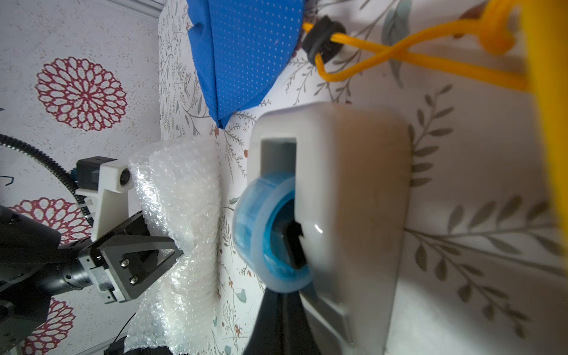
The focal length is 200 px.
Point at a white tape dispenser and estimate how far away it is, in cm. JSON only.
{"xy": [320, 211], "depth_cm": 6.3}
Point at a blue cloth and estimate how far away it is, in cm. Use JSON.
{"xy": [243, 35], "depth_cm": 14.0}
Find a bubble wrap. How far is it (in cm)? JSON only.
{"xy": [174, 172], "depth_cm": 18.7}
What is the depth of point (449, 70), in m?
0.07
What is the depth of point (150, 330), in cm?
23.4
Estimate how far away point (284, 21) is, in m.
0.12
